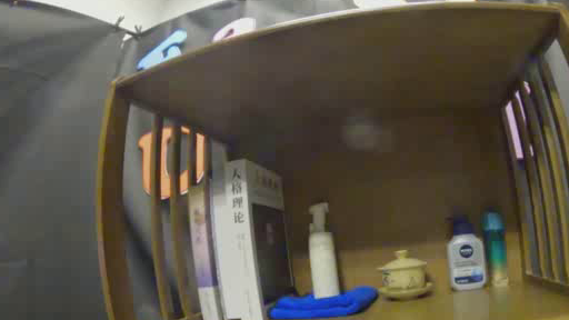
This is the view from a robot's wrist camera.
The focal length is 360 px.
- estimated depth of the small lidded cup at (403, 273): 490 millimeters
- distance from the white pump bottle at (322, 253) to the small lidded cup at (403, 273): 145 millimeters
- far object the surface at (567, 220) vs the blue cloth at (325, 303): The blue cloth at (325, 303)
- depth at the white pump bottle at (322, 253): 575 millimeters
